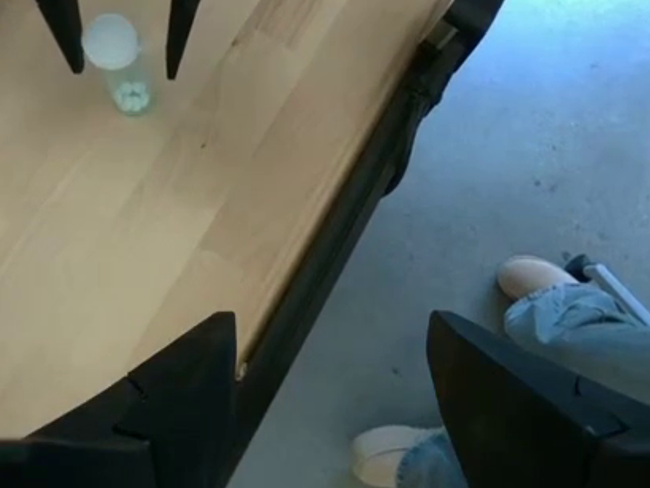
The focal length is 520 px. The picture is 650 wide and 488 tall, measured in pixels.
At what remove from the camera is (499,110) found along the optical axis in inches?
50.43

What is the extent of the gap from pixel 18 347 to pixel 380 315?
35.92 inches

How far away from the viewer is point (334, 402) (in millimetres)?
1063

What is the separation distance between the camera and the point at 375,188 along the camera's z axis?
309 millimetres

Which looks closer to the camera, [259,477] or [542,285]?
[259,477]

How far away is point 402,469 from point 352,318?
309mm

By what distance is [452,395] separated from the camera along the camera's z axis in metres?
0.095

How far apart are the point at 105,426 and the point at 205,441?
1.04 inches

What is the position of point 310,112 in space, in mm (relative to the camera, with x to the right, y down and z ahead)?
(-9, -80, 314)

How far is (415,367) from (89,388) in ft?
3.035

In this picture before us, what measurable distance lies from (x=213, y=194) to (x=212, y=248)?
3.2 cm

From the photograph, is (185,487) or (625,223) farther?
(625,223)

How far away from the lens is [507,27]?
1332 mm

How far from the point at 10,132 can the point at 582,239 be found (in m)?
1.244

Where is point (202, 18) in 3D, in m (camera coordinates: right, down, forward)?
(-0.076, -0.140, 0.313)

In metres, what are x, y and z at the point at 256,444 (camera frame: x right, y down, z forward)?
(-0.139, 0.403, 1.021)

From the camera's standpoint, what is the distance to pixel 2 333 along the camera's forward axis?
0.838ft

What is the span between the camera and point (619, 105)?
1.347m

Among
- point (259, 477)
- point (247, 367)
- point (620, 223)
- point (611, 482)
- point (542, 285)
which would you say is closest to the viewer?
point (611, 482)

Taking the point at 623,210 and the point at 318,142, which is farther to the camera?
the point at 623,210

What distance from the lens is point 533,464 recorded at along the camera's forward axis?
0.229ft

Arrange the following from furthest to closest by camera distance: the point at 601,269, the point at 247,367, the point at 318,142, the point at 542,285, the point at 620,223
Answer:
the point at 620,223
the point at 601,269
the point at 542,285
the point at 318,142
the point at 247,367

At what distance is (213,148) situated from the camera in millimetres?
298
